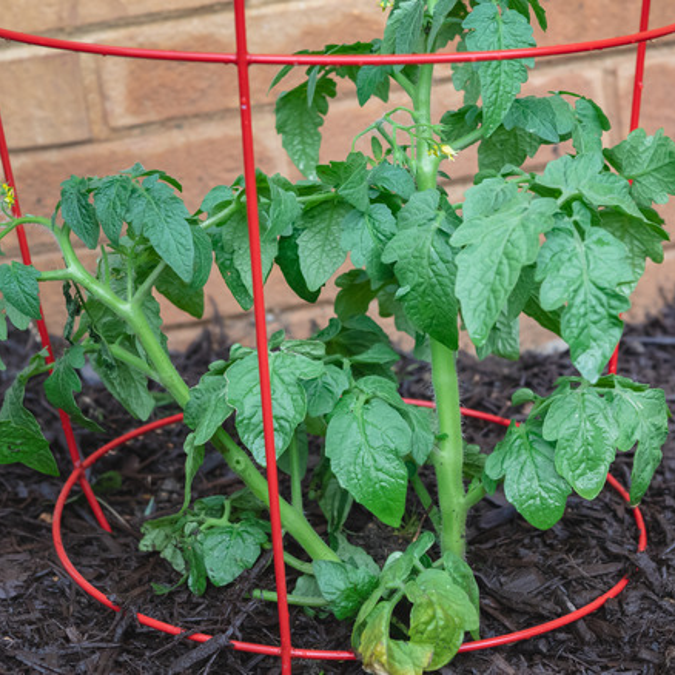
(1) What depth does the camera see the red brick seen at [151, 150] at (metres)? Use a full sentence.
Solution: The camera is separated from the red brick seen at [151, 150] by 1.064 m.
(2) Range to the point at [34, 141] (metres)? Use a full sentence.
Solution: The point at [34, 141] sits 1.057 m from the camera.
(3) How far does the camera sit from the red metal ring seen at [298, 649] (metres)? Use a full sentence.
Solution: The depth of the red metal ring seen at [298, 649] is 0.768 m.
